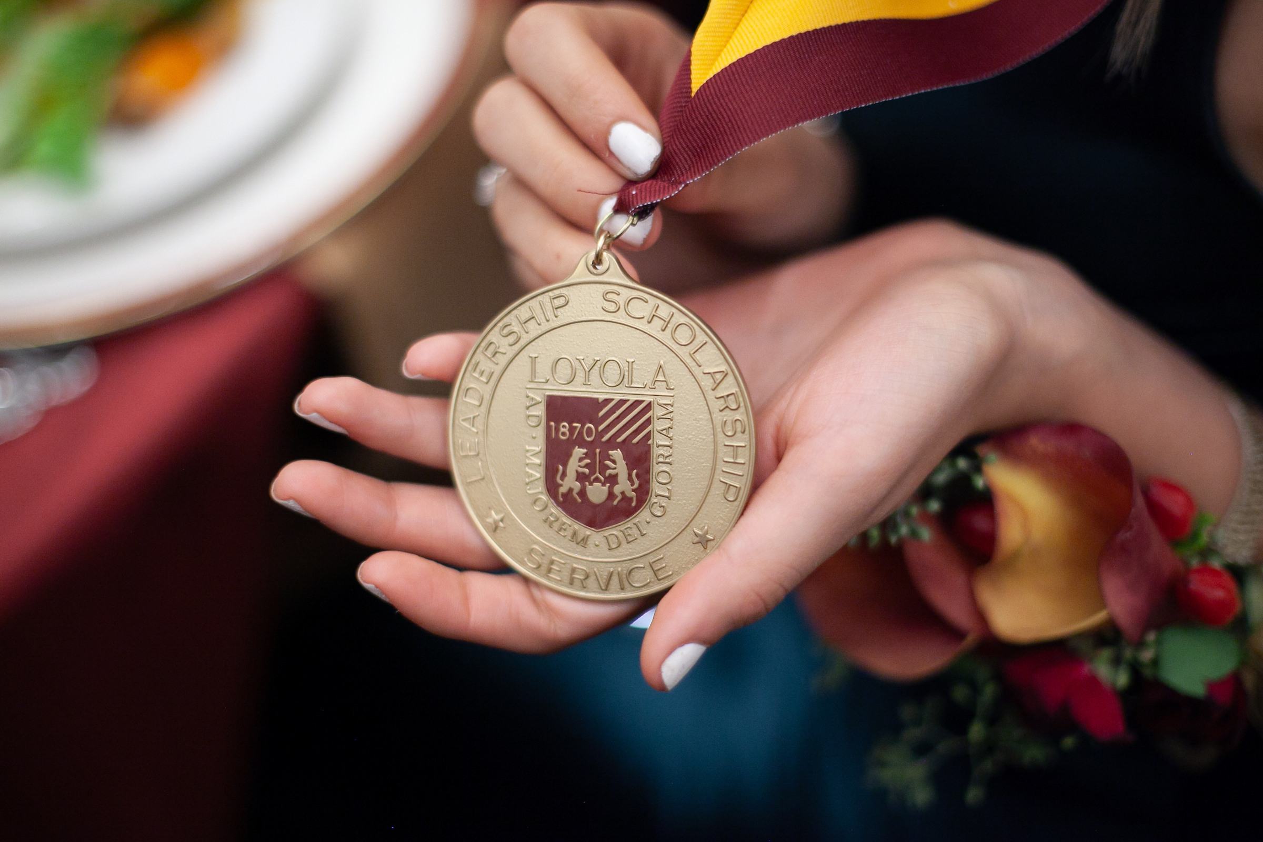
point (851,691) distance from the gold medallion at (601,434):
10.2 centimeters.
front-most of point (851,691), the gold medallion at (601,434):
The gold medallion at (601,434).
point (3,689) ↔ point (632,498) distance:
11.8 centimeters.
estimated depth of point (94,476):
17.1 centimeters.
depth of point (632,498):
18.0 centimeters.
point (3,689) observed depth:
15.8 centimeters.
